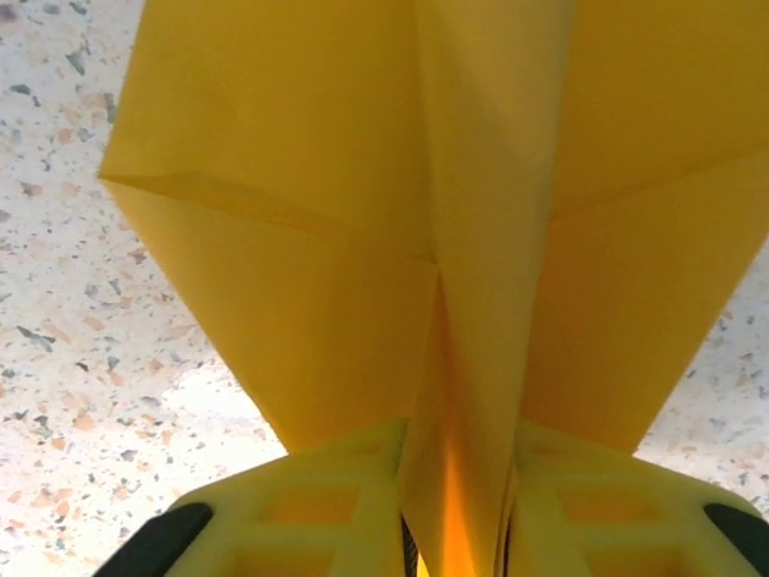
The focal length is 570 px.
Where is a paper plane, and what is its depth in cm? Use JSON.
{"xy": [273, 101], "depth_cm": 9.2}
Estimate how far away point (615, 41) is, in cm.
8.8
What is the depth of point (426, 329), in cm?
9.9
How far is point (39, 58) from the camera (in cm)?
9.0
